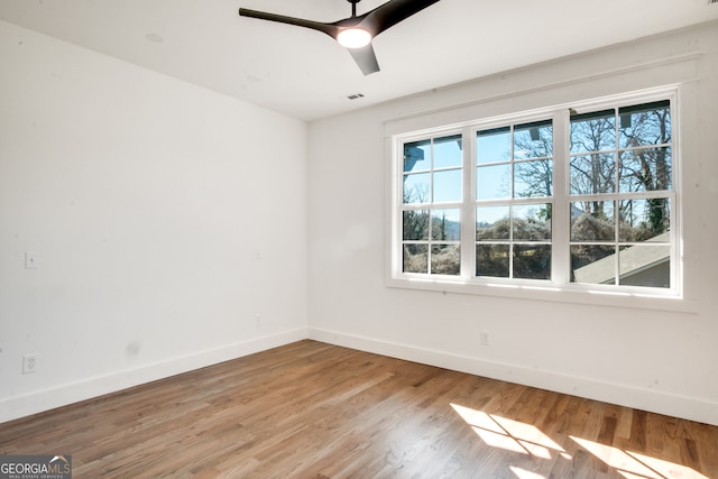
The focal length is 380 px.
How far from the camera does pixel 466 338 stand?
367 cm

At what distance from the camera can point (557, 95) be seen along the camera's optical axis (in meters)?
3.24

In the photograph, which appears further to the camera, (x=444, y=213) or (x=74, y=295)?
(x=444, y=213)

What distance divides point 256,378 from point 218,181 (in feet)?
6.67

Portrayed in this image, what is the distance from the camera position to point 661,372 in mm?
2783

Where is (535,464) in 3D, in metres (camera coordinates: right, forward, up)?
(1.00, 2.12, -1.27)

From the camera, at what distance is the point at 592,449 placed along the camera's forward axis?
2285mm

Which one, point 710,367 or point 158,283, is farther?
point 158,283

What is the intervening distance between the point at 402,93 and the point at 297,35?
147 centimetres

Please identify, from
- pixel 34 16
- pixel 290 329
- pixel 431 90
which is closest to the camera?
pixel 34 16

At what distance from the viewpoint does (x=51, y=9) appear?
251 centimetres

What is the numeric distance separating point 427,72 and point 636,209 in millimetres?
2087

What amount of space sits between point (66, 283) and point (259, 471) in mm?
2143

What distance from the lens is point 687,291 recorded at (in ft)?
8.87

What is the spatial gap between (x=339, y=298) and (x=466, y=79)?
2.81 metres

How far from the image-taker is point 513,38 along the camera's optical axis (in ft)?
9.42

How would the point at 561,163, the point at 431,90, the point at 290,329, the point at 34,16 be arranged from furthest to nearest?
1. the point at 290,329
2. the point at 431,90
3. the point at 561,163
4. the point at 34,16

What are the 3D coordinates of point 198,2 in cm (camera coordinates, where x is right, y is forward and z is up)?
(-104, 243, 153)

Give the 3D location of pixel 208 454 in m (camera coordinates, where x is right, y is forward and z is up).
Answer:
(-0.89, 2.22, -1.27)

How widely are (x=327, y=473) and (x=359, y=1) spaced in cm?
278

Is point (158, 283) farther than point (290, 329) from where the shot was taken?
No

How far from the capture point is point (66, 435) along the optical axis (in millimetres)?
2422

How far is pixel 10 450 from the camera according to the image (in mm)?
2246
